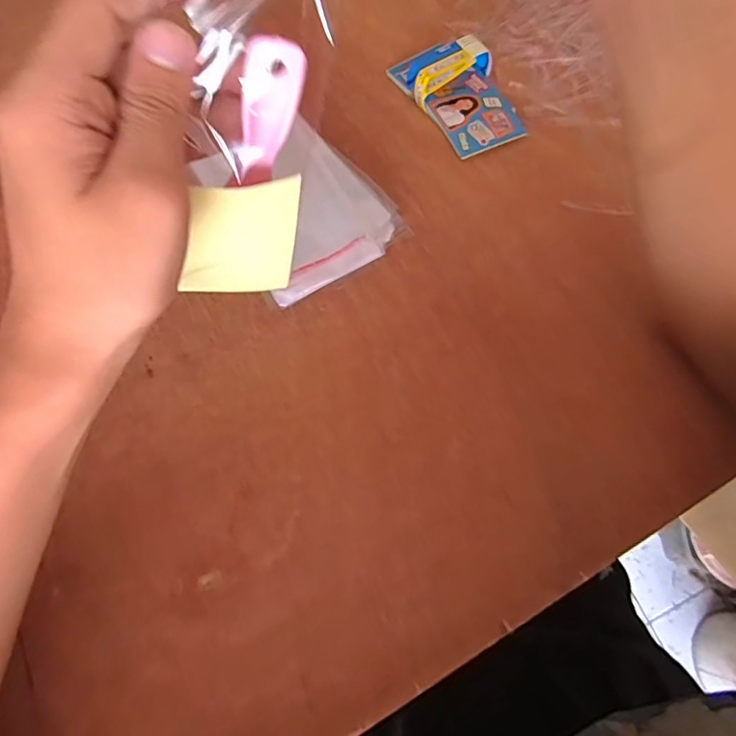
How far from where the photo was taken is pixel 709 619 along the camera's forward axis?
3.938ft

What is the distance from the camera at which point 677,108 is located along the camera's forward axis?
19.7 cm

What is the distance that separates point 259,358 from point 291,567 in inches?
4.64

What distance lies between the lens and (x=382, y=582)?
11.62 inches

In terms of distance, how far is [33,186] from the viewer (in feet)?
0.478

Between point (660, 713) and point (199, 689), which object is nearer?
point (199, 689)

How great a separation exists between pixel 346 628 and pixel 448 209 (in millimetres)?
266

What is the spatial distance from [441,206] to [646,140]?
16.7 centimetres

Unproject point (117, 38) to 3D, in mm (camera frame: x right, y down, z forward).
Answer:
(-76, -100, 146)

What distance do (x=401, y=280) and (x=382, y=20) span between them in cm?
26.3

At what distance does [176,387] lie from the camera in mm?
322

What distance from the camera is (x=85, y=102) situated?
0.479ft

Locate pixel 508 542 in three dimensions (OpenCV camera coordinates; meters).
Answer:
(0.077, 0.092, 0.303)

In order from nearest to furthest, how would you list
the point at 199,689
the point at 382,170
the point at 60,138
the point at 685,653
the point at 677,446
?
the point at 60,138 < the point at 199,689 < the point at 677,446 < the point at 382,170 < the point at 685,653

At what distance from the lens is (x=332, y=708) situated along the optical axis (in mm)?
278

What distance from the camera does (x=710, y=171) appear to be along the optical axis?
22.0cm

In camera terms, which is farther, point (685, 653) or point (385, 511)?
point (685, 653)

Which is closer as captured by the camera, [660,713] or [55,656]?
[55,656]

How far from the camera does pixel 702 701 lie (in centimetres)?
32.0

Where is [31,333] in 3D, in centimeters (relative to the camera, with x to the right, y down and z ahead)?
(-10.7, -1.3, 16.8)

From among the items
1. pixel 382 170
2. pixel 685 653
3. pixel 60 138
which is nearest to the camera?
pixel 60 138

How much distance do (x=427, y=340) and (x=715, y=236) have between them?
164mm

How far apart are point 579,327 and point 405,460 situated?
143 mm
